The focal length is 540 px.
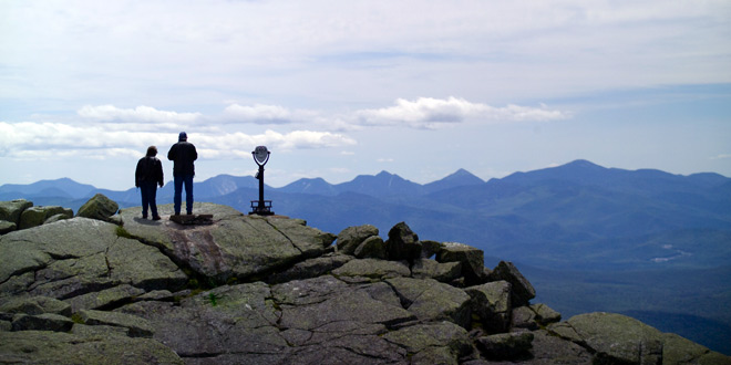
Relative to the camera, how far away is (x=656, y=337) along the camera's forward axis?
21516 millimetres

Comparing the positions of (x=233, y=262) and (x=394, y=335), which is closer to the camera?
(x=394, y=335)

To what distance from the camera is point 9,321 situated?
659 inches

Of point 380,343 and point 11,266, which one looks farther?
point 11,266

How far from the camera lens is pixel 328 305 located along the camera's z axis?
2155cm

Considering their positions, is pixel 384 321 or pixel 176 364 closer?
pixel 176 364

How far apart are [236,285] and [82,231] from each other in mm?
8147

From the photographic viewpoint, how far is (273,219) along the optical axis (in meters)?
29.7

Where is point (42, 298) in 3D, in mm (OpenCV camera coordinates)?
(-11219, 4022, 18797)

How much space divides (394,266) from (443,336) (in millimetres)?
6734

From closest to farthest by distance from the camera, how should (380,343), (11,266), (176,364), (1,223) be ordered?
1. (176,364)
2. (380,343)
3. (11,266)
4. (1,223)

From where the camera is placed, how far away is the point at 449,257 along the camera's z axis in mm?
27219

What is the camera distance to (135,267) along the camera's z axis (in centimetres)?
2311

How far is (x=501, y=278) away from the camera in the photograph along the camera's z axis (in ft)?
85.1

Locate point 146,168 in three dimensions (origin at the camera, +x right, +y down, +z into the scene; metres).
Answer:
(-11.01, -0.70, 27.22)

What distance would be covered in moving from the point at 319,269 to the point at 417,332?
7.10 metres

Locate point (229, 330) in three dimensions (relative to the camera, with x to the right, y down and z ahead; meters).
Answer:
(-4.88, 5.32, 19.47)

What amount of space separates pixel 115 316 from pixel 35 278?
6272 mm

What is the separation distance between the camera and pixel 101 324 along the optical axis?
17.0 metres

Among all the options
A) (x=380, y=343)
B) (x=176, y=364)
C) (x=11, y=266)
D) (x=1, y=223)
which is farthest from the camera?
(x=1, y=223)

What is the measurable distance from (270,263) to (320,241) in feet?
10.9

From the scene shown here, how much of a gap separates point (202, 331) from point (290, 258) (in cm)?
670

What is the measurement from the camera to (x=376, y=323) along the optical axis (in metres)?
20.1
